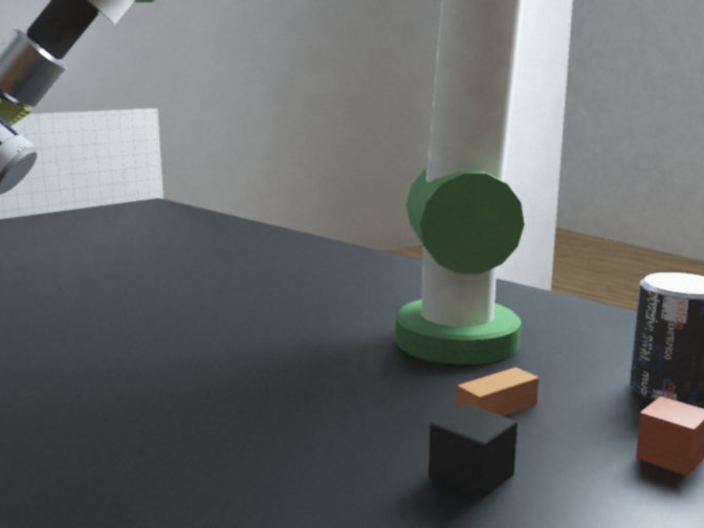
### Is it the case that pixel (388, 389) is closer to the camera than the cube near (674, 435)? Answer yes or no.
no

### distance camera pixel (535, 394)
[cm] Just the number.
68.9

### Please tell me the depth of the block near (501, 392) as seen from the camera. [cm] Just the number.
66.0

